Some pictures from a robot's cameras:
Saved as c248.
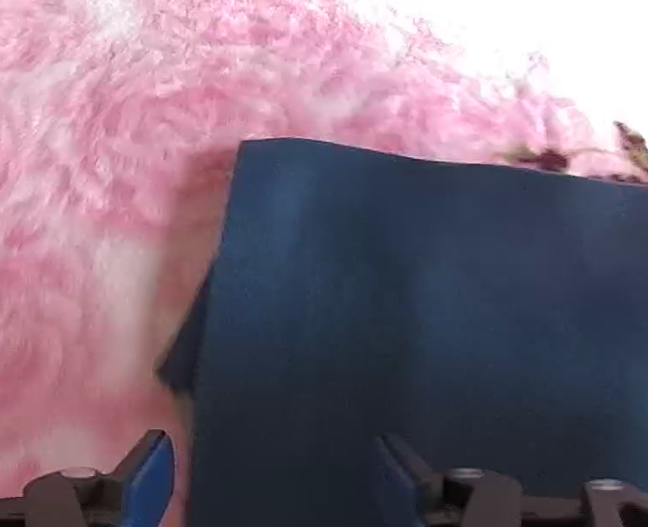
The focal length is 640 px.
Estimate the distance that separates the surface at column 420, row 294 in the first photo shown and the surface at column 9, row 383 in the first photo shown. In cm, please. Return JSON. {"value_cm": 18.1}
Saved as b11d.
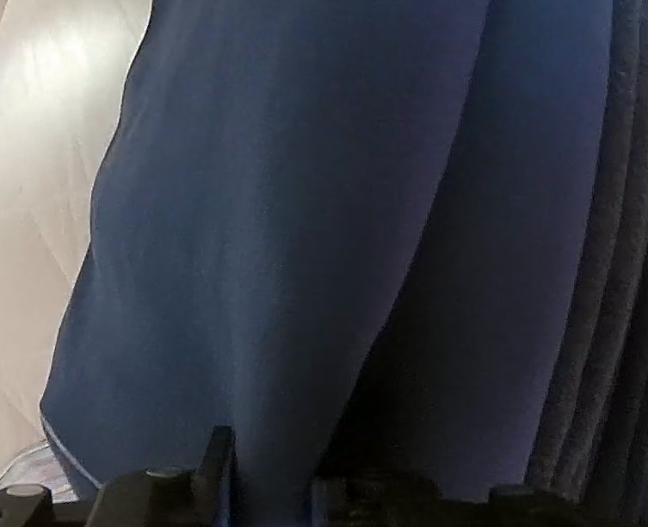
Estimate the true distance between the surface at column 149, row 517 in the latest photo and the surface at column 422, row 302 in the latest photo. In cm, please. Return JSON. {"value_cm": 6.0}
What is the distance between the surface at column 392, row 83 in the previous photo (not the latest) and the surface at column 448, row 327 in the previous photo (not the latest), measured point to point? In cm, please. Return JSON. {"value_cm": 15.0}
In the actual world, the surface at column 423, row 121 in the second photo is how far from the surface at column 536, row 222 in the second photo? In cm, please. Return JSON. {"value_cm": 3.0}
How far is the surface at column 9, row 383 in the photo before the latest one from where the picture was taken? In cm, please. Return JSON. {"value_cm": 25.2}
